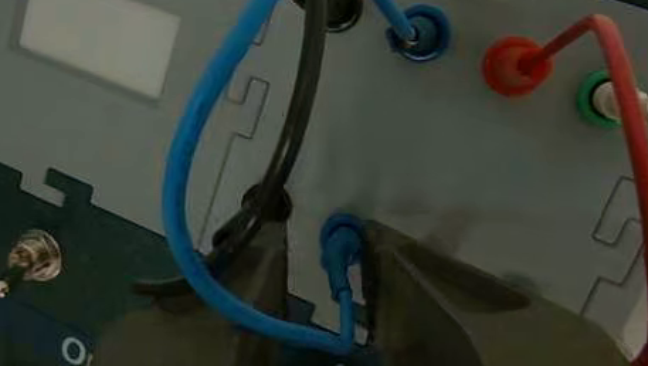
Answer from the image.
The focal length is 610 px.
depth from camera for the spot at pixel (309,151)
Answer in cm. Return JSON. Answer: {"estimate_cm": 16.5}
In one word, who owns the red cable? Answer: Unknown; I can't tell that from the photo.
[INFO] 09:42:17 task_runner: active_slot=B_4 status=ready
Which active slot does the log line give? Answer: The log line gives the active slot as B_4.
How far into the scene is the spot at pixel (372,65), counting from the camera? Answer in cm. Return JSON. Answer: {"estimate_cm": 15.6}
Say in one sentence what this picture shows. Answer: It shows a close-up of a grey panel with coloured sockets, with blue, black and red cables running across it and dark gripper fingers at the bottom.
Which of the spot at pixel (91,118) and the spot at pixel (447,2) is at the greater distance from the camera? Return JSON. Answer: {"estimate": "spot at pixel (91,118)"}
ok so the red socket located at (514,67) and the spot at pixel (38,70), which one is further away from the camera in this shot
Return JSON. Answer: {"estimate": "spot at pixel (38,70)"}
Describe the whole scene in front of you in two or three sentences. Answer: I see a grey panel with a pale rectangular window and several round sockets, some with blue, black or red cables attached. A darker surface with a metal connector is visible at the lower left. My dark gripper fingers reach in from the bottom, near a blue plug.
